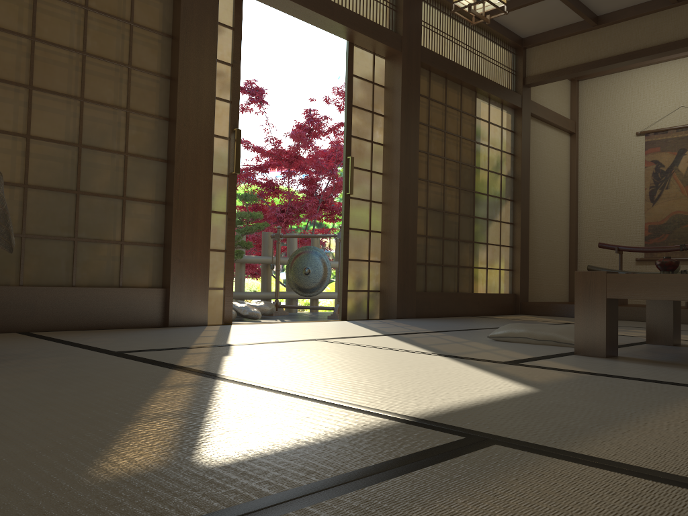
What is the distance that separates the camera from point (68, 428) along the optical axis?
1.06 meters

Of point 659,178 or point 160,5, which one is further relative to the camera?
point 659,178

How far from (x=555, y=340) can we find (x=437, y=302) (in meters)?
2.50

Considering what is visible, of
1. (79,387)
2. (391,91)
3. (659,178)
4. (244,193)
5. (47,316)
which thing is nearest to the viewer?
(79,387)

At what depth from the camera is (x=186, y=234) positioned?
3.51m

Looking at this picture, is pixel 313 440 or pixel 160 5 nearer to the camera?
pixel 313 440

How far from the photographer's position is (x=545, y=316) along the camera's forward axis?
19.5 feet

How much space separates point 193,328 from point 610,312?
213 cm

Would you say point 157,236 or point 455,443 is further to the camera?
point 157,236

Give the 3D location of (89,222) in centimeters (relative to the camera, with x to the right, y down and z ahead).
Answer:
(-137, -19, 320)

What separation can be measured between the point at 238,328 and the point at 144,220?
823 millimetres

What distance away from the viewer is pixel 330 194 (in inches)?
347

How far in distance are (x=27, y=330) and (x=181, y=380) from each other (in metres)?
1.74

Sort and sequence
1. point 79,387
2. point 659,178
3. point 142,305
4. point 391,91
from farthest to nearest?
1. point 659,178
2. point 391,91
3. point 142,305
4. point 79,387

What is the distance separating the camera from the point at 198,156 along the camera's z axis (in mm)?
3579

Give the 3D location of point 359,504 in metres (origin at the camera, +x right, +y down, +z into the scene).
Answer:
(0.02, 0.30, 0.73)

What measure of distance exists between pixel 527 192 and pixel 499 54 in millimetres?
1488

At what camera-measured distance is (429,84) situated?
539 cm

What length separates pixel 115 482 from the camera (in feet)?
2.58

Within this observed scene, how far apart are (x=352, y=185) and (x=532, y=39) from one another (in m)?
3.11

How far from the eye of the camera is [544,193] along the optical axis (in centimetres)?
693

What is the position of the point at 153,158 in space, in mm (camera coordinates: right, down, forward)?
(-1108, -580, 3465)

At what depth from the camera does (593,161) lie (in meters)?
7.29
